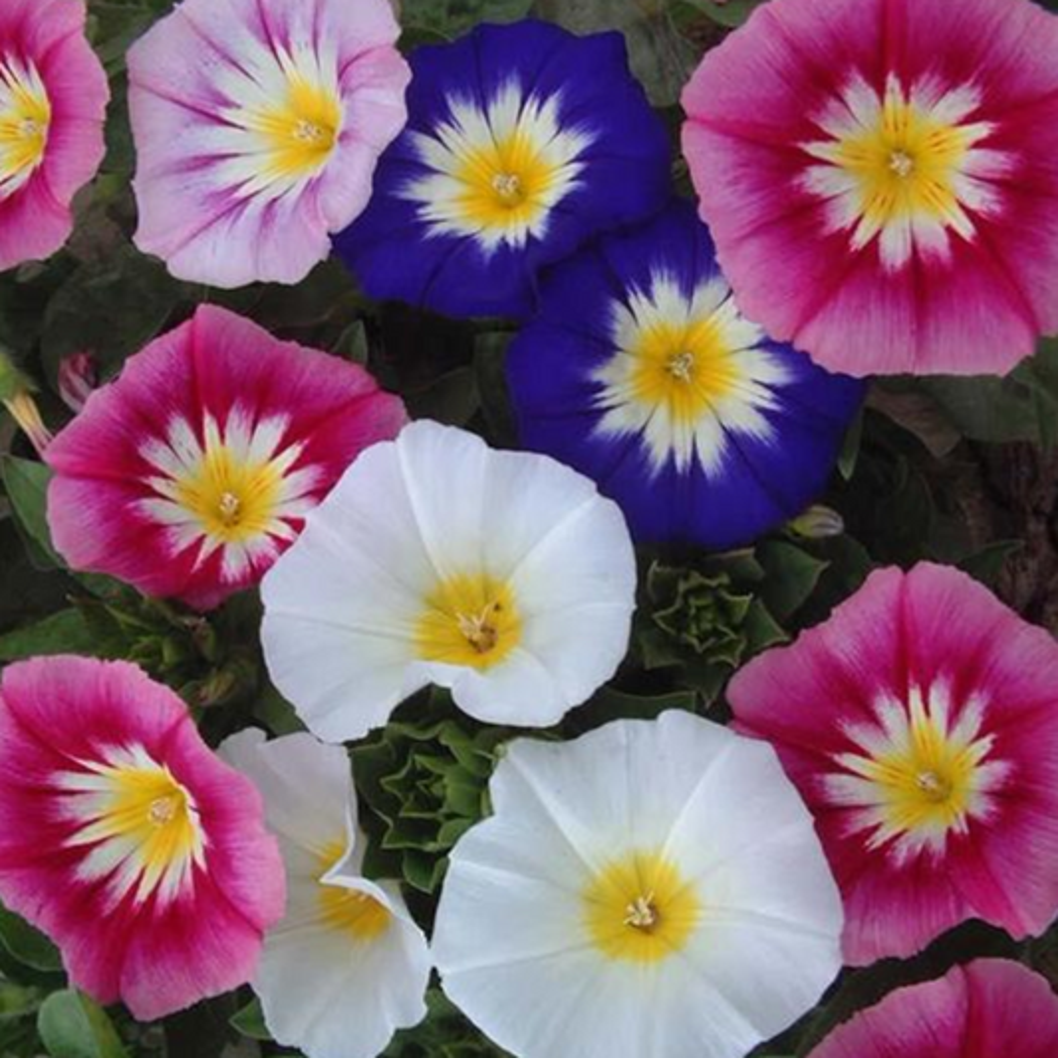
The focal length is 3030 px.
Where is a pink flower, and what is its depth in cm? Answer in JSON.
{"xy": [207, 457], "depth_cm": 31.9}
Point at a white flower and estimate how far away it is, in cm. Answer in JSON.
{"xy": [449, 586], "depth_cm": 30.8}
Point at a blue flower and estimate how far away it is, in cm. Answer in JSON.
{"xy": [675, 390], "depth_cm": 31.8}
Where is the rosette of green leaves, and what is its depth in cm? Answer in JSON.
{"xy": [721, 612], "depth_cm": 31.3}
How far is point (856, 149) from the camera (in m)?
0.306
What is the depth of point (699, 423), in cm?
31.5
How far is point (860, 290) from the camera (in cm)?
29.7
